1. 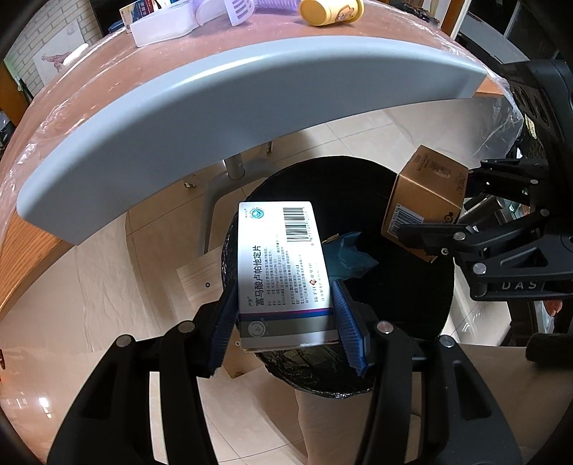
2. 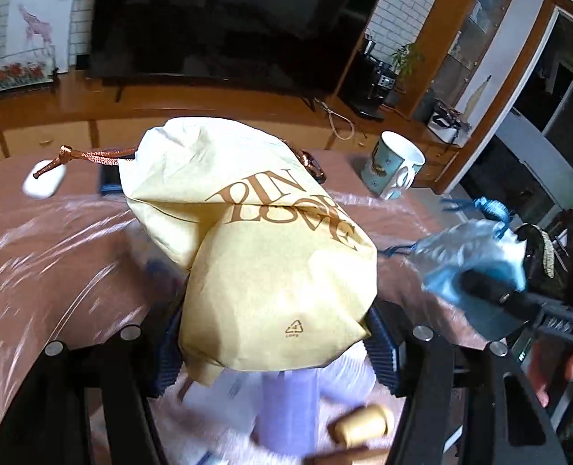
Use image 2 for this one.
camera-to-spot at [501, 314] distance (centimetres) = 16.4
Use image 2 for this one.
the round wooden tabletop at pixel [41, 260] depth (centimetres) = 18.5
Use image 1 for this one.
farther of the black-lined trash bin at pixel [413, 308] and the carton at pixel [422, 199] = black-lined trash bin
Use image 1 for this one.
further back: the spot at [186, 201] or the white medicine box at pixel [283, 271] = spot at [186, 201]
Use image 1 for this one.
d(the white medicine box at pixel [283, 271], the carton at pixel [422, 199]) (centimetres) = 9.2
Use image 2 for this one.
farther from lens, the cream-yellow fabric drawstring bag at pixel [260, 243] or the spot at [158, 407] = spot at [158, 407]
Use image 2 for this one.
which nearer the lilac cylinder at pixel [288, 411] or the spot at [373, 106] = lilac cylinder at pixel [288, 411]
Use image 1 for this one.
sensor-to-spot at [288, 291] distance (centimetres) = 11.1
